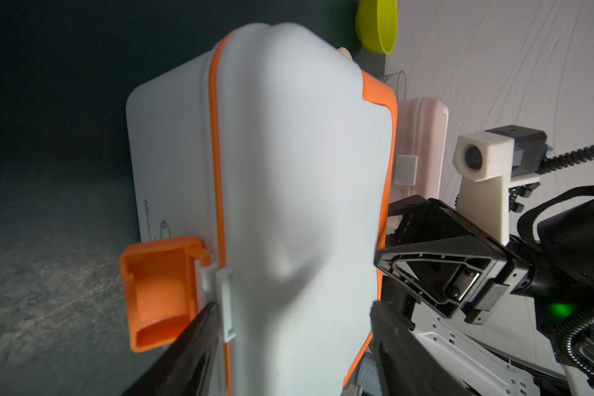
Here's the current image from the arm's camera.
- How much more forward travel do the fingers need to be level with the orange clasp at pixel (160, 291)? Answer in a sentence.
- Measured along the approach axis, the fingertips are short of the orange clasp at pixel (160, 291) by 1.1 cm.
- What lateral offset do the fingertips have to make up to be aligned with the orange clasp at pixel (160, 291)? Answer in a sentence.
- The TCP must translate sideways to align with the orange clasp at pixel (160, 291), by 6.3 cm to the left.
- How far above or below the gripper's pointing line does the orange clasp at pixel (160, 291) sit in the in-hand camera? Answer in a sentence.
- Looking through the wrist camera, the vertical separation between the gripper's forward line and the orange clasp at pixel (160, 291) is 0.3 cm up.
